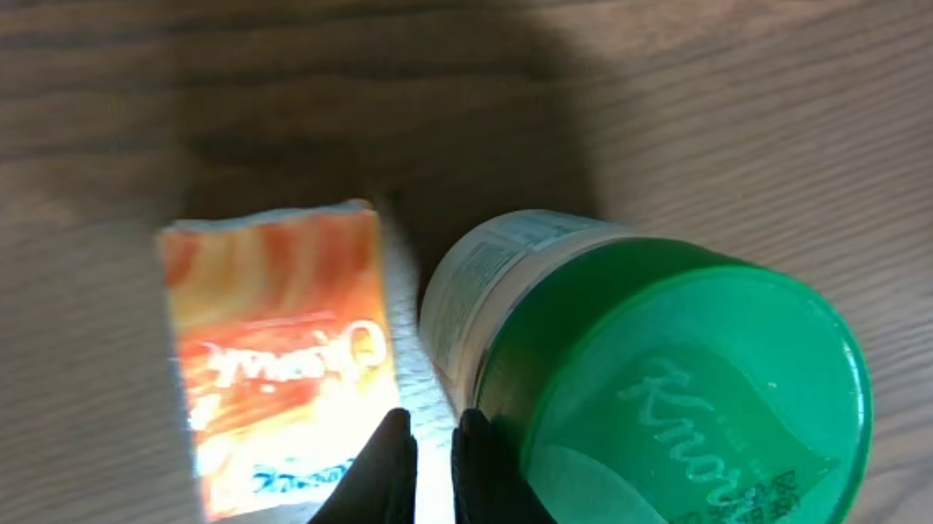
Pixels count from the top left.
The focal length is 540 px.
If the camera image were flipped horizontally, on which side of the green-lidded jar located at 658,364 would the boxy orange packet located at 272,272 appear, right or left?
Right.
With only the camera's flash as light, would the green-lidded jar located at 658,364 receive more flash light than the boxy orange packet located at 272,272?
Yes.
Does moving the boxy orange packet located at 272,272 rightward, as the camera sees it, eat into the gap between it and the green-lidded jar located at 658,364?
Yes.
